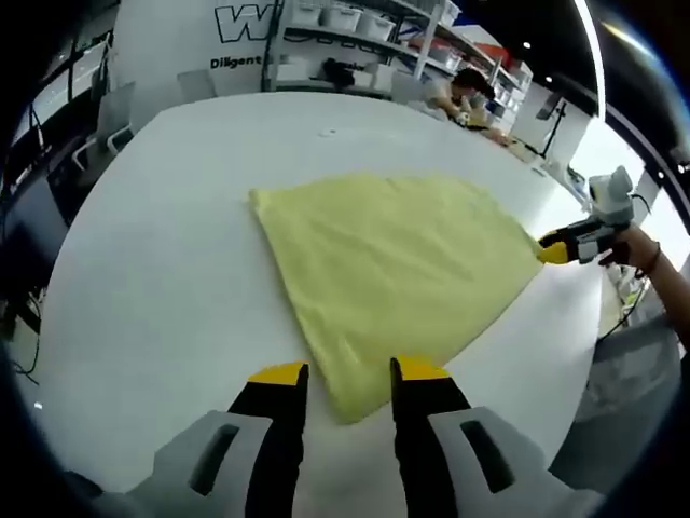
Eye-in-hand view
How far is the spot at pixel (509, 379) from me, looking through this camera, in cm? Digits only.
13.1

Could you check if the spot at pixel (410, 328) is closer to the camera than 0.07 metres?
Nope

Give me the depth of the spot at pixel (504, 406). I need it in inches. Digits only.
4.5

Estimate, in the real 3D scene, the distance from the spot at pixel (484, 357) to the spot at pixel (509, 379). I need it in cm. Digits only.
3.1

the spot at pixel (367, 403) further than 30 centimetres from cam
Nope

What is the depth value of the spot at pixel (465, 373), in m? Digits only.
0.137

